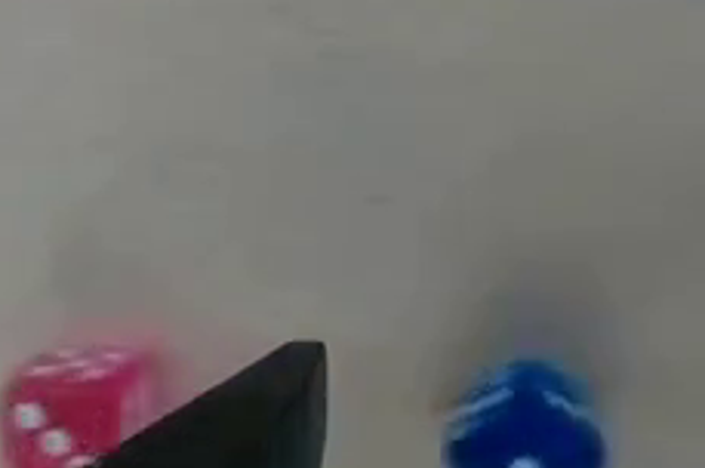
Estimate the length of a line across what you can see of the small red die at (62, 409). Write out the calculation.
Physical size ≈ 2.0 cm
Endpoints: (0, 443), (162, 355)
Size in pixels = √((162 − 0)² + (443 − 355)²) = 184 px
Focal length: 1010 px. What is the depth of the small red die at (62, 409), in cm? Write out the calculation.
Depth = focal length × physical size ÷ size in pixels = 1010 × 2.0 ÷ 184 = 11.0 cm
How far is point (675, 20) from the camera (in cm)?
11.1
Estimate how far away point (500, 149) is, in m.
0.115
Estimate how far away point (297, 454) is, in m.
0.093
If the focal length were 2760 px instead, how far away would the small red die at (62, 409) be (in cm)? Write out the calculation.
Depth = focal length × physical size ÷ size in pixels = 2760 × 2.0 ÷ 184 = 30.0 cm
